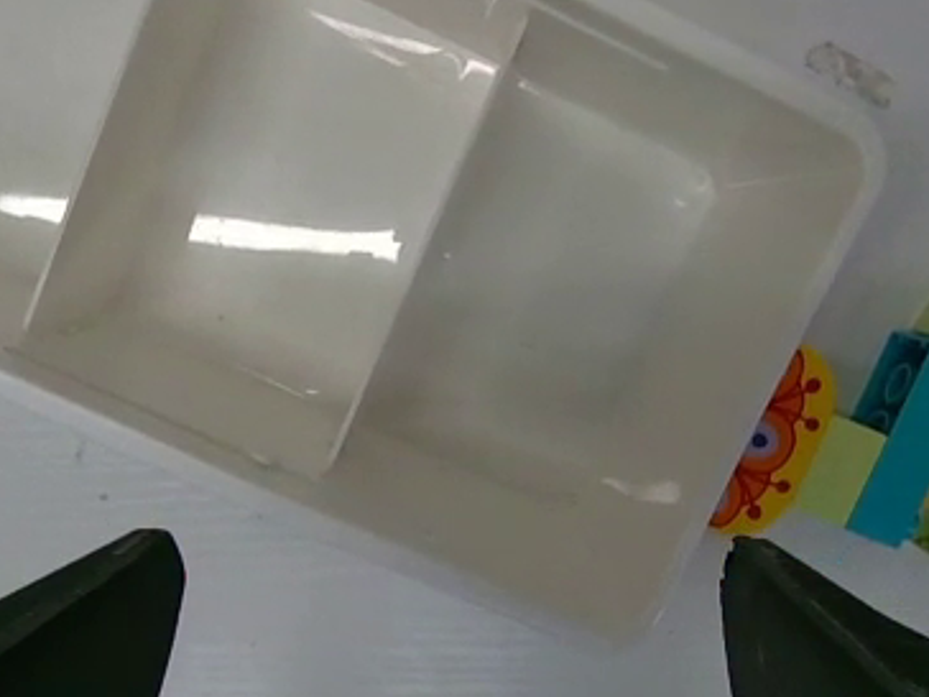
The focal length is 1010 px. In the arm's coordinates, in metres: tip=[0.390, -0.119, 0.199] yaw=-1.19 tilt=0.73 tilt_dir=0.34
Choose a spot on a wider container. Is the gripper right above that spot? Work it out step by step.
Wider container: pixel (200, 128)
Where the gripper would land: (439, 410)
Gap right in the picture ≈ -0.074 m
Gap up in the picture ≈ 0.089 m
Picture right, in the arm's axes = (cos(yaw), sin(yaw)) = (cos(-1.19), sin(-1.19)) = (0.372, -0.928)
Picture up, in the arm's axes = (-sin(yaw), cos(yaw)) = (0.928, 0.372)
Move = gap right × picture right + gap up × picture up = -0.074 × (0.372, -0.928) + 0.089 × (0.928, 0.372) = (0.055, 0.102) m
Goal = tip + move = (0.390, -0.119) + (0.055, 0.102) = (0.445, -0.017) m
Distance to move = √(0.055² + 0.102²) = 0.116 m
Lined up (within 0.02 m)? 0.116 ≥ 0.02, so no
